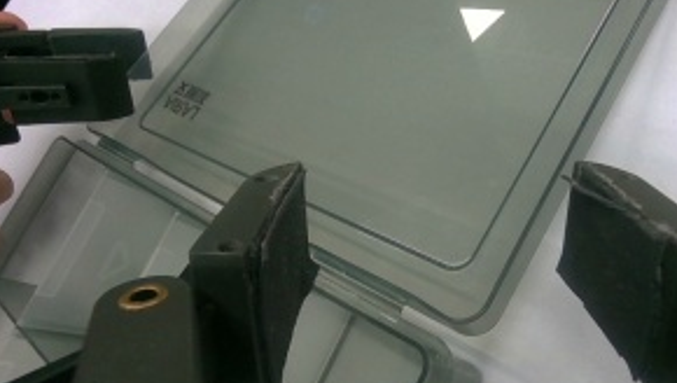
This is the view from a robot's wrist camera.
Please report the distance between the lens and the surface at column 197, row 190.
approximately 0.227 metres
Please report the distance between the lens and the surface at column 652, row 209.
approximately 0.075 metres
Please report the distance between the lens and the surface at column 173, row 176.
approximately 0.240 metres
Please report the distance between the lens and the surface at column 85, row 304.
approximately 0.204 metres
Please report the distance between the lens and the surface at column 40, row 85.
approximately 0.194 metres
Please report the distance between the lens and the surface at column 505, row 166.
approximately 0.153 metres
